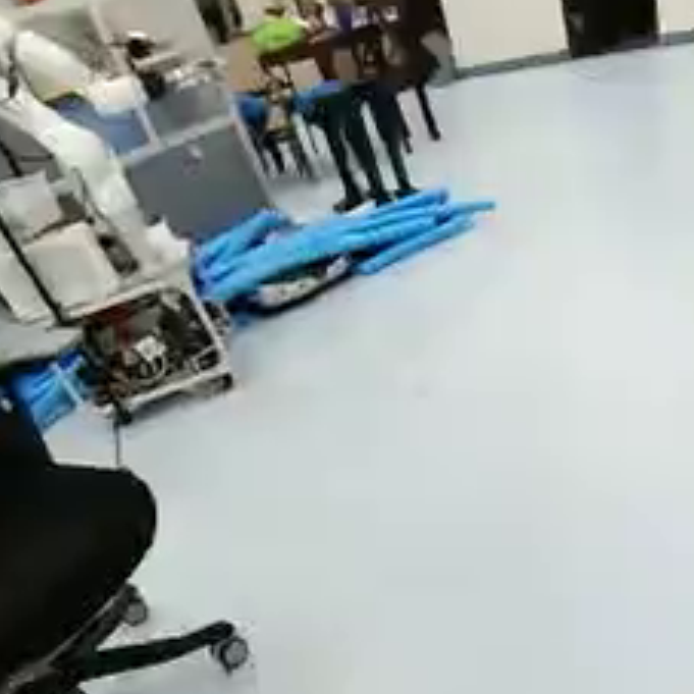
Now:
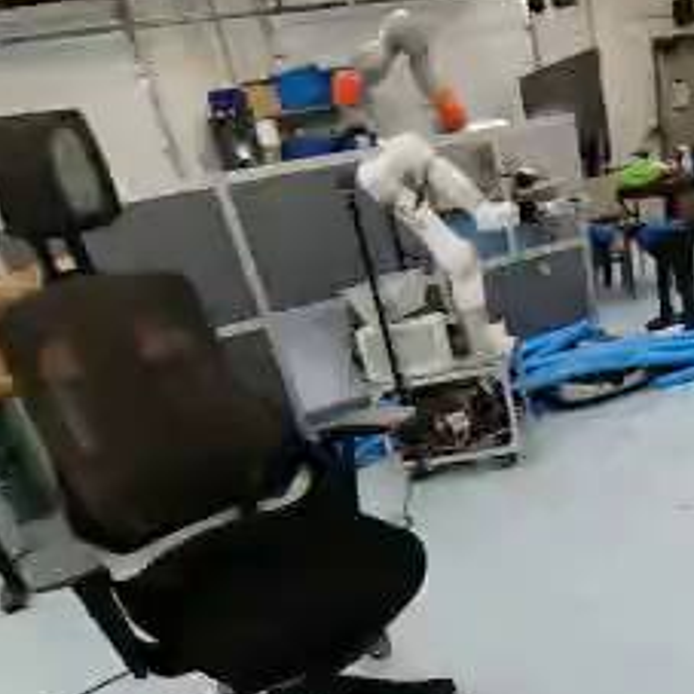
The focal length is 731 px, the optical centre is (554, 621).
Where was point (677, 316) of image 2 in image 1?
[364, 192]
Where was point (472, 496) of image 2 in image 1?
[191, 430]
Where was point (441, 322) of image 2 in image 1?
[89, 234]
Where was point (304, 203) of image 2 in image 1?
out of view
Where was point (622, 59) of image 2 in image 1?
out of view
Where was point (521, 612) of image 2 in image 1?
[283, 536]
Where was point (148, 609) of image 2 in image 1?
out of view
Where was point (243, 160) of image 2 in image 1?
out of view
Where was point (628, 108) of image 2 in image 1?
out of view
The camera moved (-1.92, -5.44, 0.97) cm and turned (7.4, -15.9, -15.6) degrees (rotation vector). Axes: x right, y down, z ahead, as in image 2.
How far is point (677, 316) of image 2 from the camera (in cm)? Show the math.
In image 1: (364, 192)
Lens distortion: small
Without the rotation = (364, 192) rotated by (-7.4, 15.9, 15.6) degrees = (674, 308)
Parallax in y = 308 − 316 = -8 px, too small to triangulate
Depth by eye ≈ 411.3 cm
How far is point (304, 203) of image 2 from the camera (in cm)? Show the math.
In image 1: out of view, so can't triangulate
Depth by eye ≈ 302.7 cm
